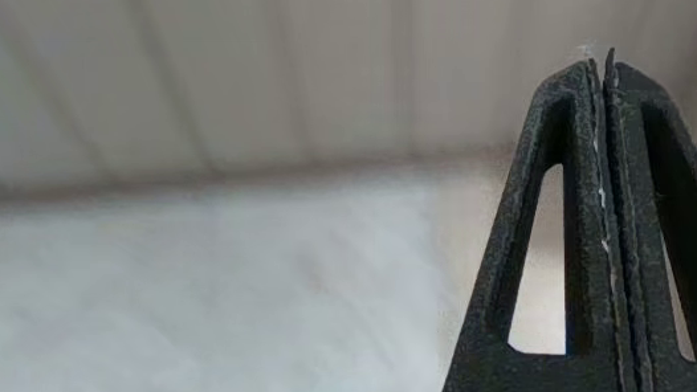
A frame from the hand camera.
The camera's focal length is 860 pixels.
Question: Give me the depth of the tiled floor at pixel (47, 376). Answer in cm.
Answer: 101.2 centimeters

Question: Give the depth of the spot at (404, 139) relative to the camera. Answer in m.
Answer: 1.048 meters

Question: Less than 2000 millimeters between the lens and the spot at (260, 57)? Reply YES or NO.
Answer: YES

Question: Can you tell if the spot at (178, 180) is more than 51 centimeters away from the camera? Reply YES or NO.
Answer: YES

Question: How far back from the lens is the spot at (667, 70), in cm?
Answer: 94.5 centimeters

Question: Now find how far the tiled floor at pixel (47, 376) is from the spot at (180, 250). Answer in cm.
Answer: 18.4 centimeters

